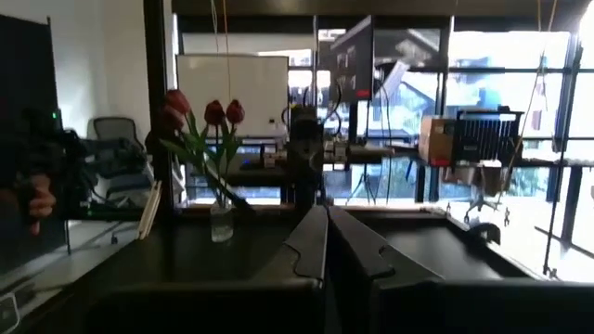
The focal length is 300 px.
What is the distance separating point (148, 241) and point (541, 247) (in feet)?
10.669

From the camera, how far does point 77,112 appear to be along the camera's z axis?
10.225 feet

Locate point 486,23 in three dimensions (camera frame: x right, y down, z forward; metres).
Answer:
(2.282, -1.786, 3.717)

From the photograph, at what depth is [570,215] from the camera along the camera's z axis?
2774mm

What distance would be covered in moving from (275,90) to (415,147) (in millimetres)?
1640

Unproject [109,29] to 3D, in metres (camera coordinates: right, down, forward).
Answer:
(-2.196, -1.562, 3.381)

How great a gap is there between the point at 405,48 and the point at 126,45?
10.831 feet

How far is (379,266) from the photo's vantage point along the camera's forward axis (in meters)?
0.064

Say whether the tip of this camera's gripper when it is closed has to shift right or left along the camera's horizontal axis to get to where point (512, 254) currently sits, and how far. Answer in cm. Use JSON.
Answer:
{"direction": "right", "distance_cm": 38.8}

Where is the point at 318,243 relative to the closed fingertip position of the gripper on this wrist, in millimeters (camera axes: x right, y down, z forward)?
(-7, 0, -35)

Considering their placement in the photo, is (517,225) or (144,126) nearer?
(517,225)

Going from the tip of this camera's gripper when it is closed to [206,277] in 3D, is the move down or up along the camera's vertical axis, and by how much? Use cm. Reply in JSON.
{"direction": "down", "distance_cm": 16.6}

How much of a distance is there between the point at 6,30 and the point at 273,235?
2382mm

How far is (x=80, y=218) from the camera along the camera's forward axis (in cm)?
78.5

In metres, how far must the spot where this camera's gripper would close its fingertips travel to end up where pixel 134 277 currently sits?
0.518

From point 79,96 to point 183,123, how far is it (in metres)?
3.456

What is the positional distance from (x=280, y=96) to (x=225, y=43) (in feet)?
3.181

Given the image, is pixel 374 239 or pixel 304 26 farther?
pixel 304 26

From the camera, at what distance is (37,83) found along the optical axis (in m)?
2.101

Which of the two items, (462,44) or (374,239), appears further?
(462,44)

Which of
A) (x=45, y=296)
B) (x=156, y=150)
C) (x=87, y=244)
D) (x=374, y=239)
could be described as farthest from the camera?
(x=87, y=244)

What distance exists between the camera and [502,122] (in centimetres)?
224.7

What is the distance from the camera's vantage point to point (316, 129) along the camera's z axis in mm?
623

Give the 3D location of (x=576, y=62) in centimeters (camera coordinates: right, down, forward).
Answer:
(347.1, -132.8, 380.0)

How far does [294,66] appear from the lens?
12.217 feet

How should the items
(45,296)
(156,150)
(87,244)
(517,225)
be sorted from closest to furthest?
(45,296)
(156,150)
(87,244)
(517,225)

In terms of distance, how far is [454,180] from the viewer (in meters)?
3.271
